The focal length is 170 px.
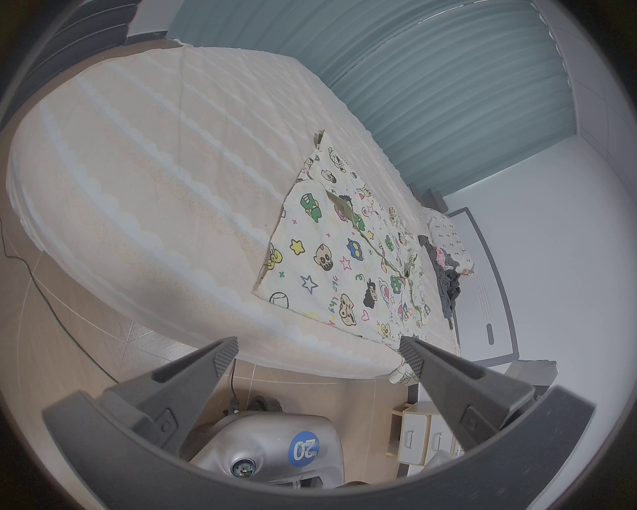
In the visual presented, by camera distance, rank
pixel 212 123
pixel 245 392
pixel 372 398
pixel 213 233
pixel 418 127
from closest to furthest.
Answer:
pixel 213 233 → pixel 212 123 → pixel 245 392 → pixel 372 398 → pixel 418 127

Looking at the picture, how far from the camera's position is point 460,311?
106.0 cm

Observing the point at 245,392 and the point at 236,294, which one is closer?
the point at 236,294

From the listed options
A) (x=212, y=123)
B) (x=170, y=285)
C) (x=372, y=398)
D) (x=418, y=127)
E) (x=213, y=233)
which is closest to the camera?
(x=170, y=285)

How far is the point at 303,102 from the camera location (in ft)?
1.476

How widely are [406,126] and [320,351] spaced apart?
1793 mm

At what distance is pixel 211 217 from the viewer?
0.520 ft

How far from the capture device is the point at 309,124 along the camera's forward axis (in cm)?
40.7

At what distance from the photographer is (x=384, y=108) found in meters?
1.112

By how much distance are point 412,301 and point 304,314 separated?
0.392 metres

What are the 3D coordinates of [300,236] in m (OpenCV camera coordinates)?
(-0.023, -0.025, 0.236)

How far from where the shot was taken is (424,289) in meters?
0.644

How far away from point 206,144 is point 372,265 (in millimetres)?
356

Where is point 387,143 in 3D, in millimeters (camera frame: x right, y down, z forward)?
(664, -1049, 1380)

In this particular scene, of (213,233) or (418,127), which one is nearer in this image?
(213,233)

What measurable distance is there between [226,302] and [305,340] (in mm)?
106

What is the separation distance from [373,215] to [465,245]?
1463mm

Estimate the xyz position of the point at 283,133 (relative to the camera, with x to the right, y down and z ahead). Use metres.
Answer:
(-0.068, -0.247, 0.303)

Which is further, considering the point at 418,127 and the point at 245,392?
the point at 418,127

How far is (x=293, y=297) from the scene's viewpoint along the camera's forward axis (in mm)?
198

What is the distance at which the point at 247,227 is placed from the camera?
0.605 ft

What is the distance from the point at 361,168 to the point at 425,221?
1032mm

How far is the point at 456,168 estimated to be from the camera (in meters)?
1.399
